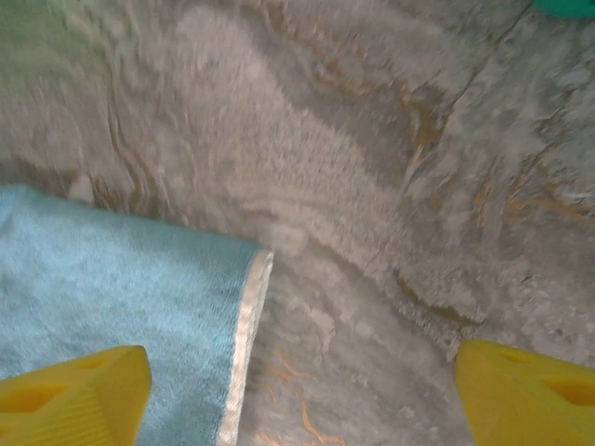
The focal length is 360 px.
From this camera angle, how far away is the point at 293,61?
0.618 feet

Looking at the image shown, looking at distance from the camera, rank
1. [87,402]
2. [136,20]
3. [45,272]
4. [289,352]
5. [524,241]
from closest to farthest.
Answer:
[87,402], [524,241], [289,352], [45,272], [136,20]

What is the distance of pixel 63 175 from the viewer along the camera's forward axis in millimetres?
225

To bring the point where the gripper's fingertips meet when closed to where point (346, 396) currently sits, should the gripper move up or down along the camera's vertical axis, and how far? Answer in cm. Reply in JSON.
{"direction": "down", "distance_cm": 4.0}

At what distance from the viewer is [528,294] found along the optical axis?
0.14 metres

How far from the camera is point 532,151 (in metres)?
0.15

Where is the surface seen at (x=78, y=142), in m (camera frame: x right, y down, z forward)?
(-0.138, -0.051, 0.225)

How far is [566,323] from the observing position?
0.451 ft

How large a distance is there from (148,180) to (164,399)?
0.377ft

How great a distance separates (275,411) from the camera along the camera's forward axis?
0.544 ft

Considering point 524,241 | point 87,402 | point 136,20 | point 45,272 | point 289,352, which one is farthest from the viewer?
point 136,20

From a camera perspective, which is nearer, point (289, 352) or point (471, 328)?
point (471, 328)

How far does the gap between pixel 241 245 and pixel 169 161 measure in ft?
0.24

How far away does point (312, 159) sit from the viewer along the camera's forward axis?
17.7 cm

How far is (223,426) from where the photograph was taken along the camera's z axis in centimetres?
16.3

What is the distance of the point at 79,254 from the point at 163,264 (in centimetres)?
5.2

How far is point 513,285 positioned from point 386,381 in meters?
0.07

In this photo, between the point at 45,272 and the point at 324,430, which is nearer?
the point at 324,430

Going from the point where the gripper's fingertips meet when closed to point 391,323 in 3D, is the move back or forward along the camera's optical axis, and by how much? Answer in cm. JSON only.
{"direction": "forward", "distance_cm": 6.3}

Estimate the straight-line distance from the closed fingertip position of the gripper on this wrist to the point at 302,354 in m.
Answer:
0.08

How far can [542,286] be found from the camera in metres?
0.14

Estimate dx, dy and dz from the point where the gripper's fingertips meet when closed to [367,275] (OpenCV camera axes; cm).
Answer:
(3.0, -1.2, 6.9)

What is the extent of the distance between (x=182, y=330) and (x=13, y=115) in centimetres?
20.5

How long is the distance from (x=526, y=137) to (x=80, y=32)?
0.890ft

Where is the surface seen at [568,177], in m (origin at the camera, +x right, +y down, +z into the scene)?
(0.108, -0.018, 0.144)

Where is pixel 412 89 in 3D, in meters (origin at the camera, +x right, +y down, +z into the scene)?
(0.053, -0.062, 0.168)
